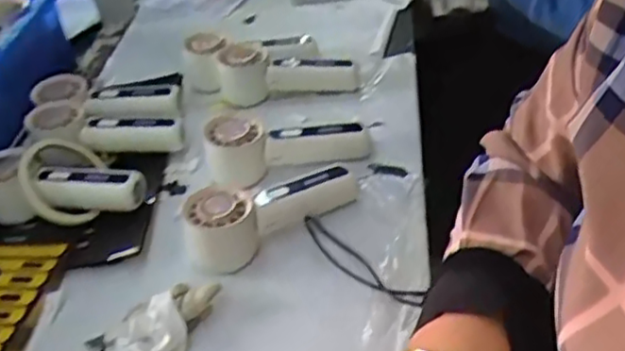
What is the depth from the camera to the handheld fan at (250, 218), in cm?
55.9
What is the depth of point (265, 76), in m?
0.71
